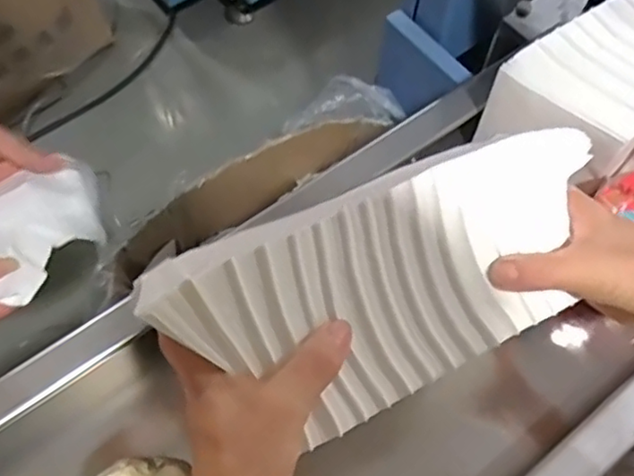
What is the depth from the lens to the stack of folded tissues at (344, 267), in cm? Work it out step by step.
Edge pixels: (141, 320), (591, 145)
True size parallel to the image plane ~ 29.6 cm
Apparent size = sqrt((591 - 141)**2 + (320 - 145)**2) = 483 px
Focal length ~ 640 px
Distance from the camera = focal length * true size / apparent size = 640 * 29.6 / 483 = 39.2 cm
